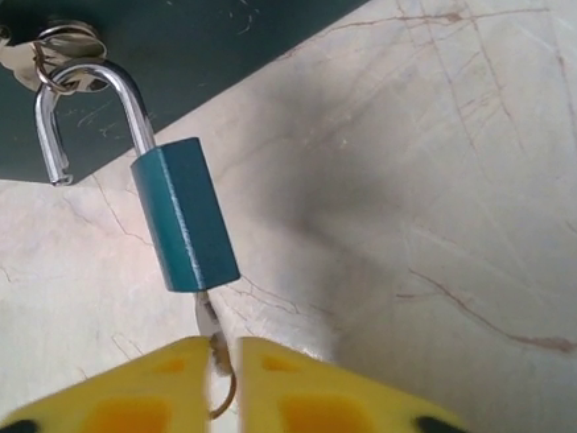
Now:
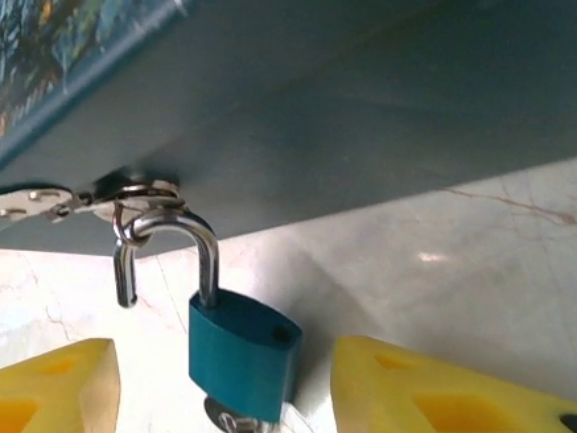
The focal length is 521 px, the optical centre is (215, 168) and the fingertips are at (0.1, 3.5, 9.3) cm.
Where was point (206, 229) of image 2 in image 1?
[128, 77]
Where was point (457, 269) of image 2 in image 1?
[367, 90]
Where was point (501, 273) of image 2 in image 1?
[402, 82]
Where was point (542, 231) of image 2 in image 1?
[433, 35]
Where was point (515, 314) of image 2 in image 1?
[416, 113]
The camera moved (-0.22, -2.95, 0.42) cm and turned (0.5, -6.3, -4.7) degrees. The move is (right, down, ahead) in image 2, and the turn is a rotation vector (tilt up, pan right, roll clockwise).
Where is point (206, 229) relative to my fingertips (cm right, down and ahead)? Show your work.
Match in image 1: (128, 77)
Lens distortion: small
Corrected for the turn = (128, 77) rotated by (-0.5, 6.3, 4.7) degrees = (194, 78)
Disparity in y = 78 − 229 = -151 px
Pixels from centre = 78 − 168 = -90 px
Depth = (focal length × move down − pixels from centre × move ahead) / disparity = (521 × (-2.95) − (-90) × 0.42) / (-151) = (-1536.95 − (-37.8)) / (-151) = -1499.15 / (-151) = 9.9 cm
Right of the camera = (x − centre x) × depth / focal length = (206 − 215) × 9.9 / 521 = -0.2 cm
Down from the camera = (y − centre y) × depth / focal length = (229 − 168) × 9.9 / 521 = 1.2 cm
Offset = (right, down, depth) − fingertips = (-0.2, 1.2, 9.9) − (0.1, 3.5, 9.3) = (-0.3, -2.3, 0.6) cm
Is that point where the fingertips would close? no
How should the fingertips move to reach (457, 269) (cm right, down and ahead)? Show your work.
Match in image 1: (367, 90)
Lens distortion: small
Corrected for the turn = (367, 90) rotated by (-0.5, 6.3, 4.7) degrees = (437, 107)
Disparity in y = 107 − 269 = -162 px
Pixels from centre = 107 − 168 = -61 px
Depth = (focal length × move down − pixels from centre × move ahead) / disparity = (521 × (-2.95) − (-61) × 0.42) / (-162) = (-1536.95 − (-25.62)) / (-162) = -1511.33 / (-162) = 9.3 cm
Right of the camera = (x − centre x) × depth / focal length = (457 − 215) × 9.3 / 521 = 4.3 cm
Down from the camera = (y − centre y) × depth / focal length = (269 − 168) × 9.3 / 521 = 1.8 cm
Offset = (right, down, depth) − fingertips = (4.3, 1.8, 9.3) − (0.1, 3.5, 9.3) = (4.2, -1.7, 0.0) cm
Is that point where the fingertips would close? maybe
